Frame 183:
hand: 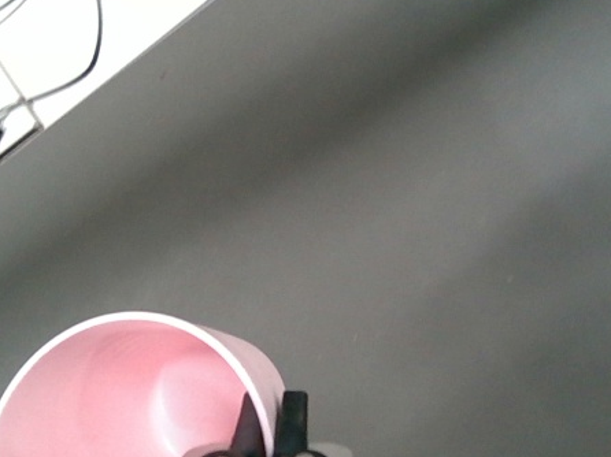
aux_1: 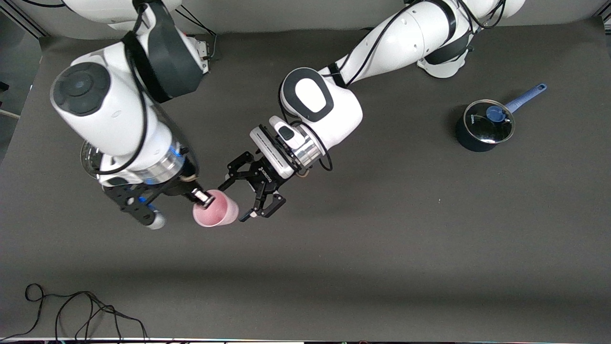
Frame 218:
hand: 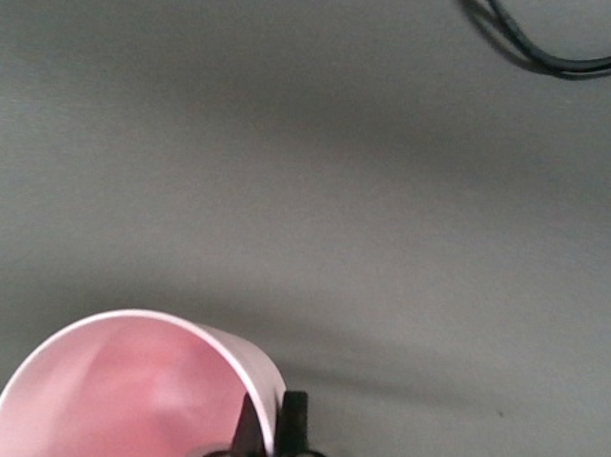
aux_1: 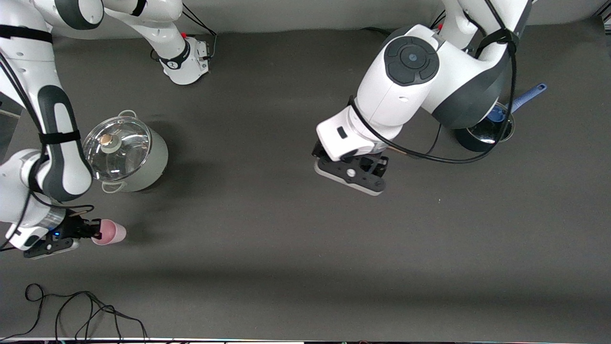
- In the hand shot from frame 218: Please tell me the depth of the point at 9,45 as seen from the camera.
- 25.1 cm.
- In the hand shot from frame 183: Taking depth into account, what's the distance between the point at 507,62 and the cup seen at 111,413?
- 48.0 cm.
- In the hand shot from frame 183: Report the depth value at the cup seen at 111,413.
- 20.2 cm.
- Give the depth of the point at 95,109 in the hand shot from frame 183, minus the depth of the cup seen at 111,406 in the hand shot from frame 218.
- 36.3 cm.
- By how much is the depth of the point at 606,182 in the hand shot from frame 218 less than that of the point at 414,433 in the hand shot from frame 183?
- 28.4 cm.
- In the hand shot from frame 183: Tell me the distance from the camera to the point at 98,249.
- 57.4 cm.
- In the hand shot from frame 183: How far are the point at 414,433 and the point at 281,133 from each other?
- 33.8 cm.
